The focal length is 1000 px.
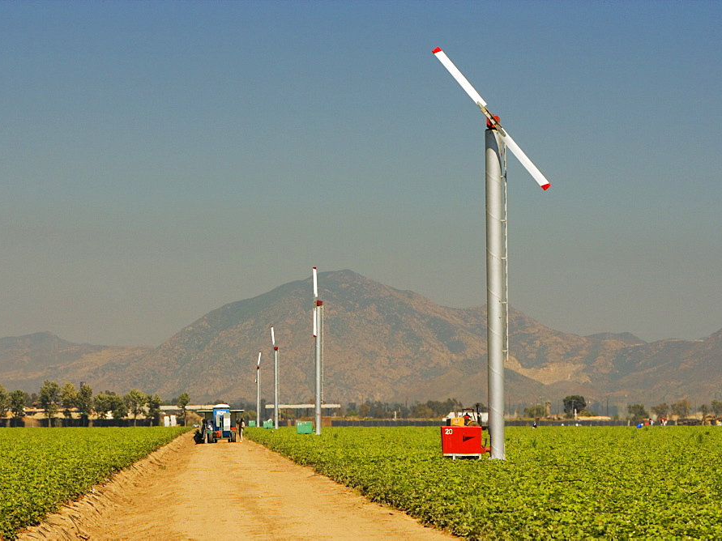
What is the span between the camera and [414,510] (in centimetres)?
2961

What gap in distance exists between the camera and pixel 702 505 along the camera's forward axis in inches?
941

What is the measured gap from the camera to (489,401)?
137 feet

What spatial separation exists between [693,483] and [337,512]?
11050mm

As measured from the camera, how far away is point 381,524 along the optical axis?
2835 cm

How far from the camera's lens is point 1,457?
49821mm

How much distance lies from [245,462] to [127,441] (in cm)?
1439

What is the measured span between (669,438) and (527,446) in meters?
23.3

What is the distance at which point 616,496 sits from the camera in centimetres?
2610

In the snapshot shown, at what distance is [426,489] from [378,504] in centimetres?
340

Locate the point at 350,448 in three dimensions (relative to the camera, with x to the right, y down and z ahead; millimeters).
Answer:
(-573, 9668, 54122)

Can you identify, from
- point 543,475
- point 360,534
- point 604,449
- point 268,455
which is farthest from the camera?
point 268,455

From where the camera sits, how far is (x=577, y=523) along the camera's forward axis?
71.1 feet

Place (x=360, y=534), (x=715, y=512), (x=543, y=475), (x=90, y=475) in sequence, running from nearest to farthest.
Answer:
(x=715, y=512), (x=360, y=534), (x=543, y=475), (x=90, y=475)

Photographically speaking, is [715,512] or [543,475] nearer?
[715,512]

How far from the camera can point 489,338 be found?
42.1 m

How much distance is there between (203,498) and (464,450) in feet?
39.3

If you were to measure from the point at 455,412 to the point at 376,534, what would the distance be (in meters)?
26.0

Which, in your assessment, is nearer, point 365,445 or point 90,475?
point 90,475

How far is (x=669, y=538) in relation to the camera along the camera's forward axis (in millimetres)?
19447

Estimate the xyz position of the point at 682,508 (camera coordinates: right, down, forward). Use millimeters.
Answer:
(7509, 5553, 23340)

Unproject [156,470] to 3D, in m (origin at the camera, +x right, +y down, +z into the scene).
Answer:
(-12.35, 12.09, 60.11)

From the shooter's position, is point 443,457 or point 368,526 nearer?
point 368,526
